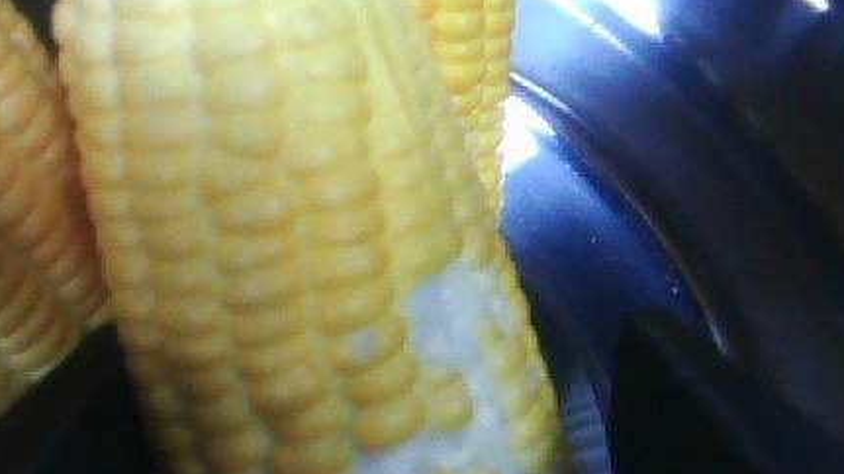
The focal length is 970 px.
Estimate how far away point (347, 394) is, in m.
0.092
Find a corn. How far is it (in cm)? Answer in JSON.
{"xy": [331, 351], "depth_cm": 9.1}
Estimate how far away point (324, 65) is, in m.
0.091
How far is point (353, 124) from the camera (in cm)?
9.2
